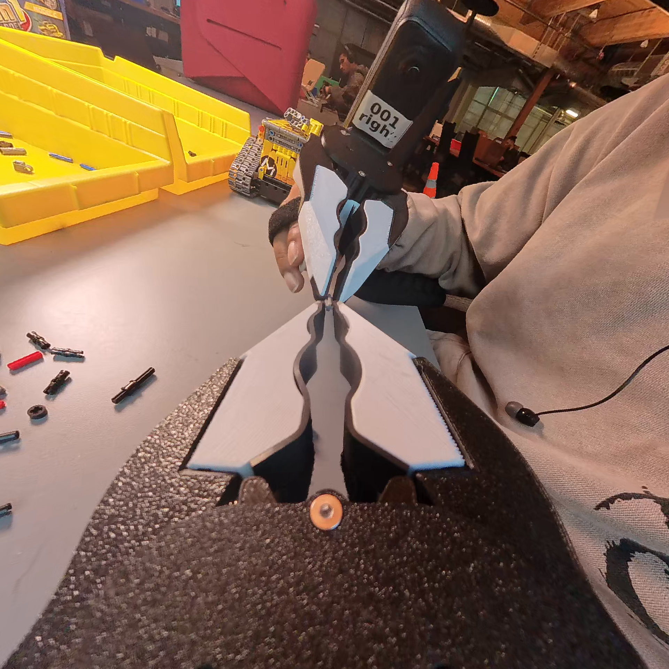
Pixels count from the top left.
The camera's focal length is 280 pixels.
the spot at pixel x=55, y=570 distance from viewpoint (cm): 12.2
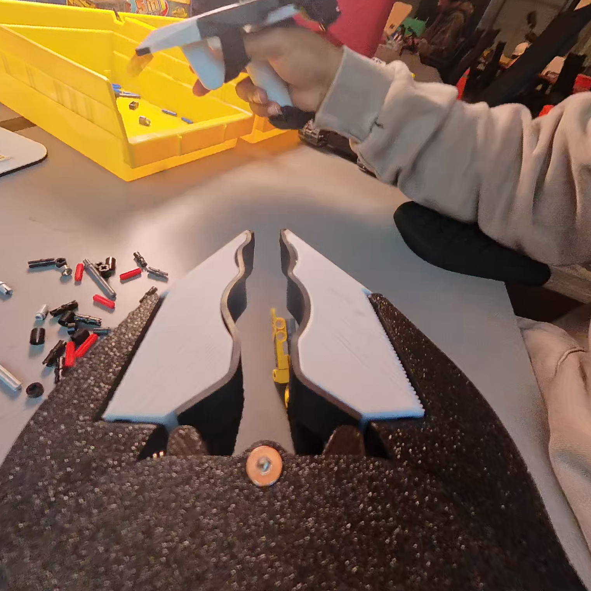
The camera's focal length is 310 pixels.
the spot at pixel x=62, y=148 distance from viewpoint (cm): 32.3
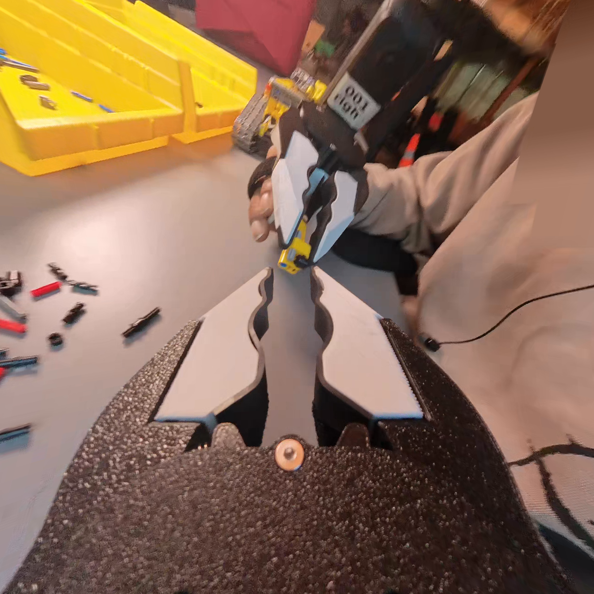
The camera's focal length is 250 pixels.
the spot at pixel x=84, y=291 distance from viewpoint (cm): 18.2
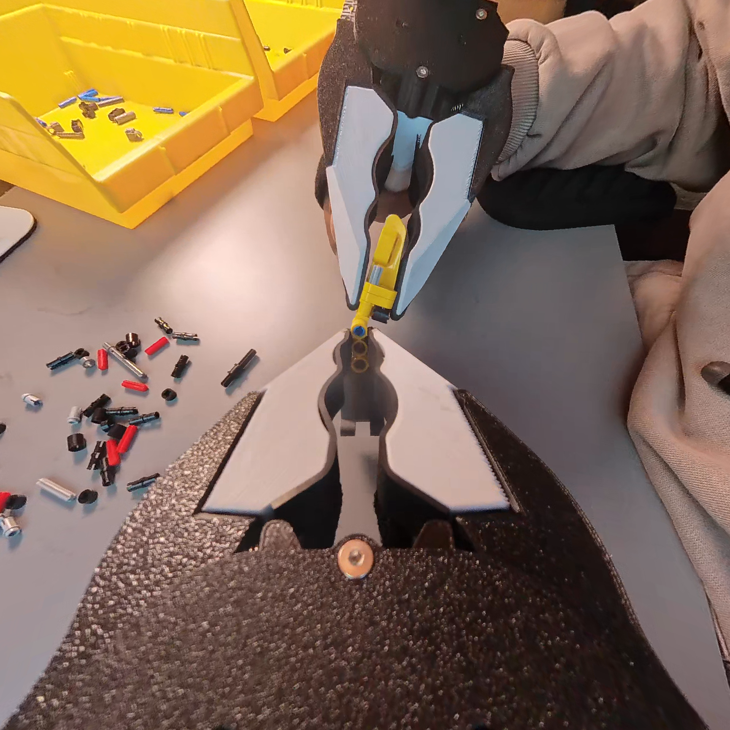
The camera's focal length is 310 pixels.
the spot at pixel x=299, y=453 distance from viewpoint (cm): 7.6
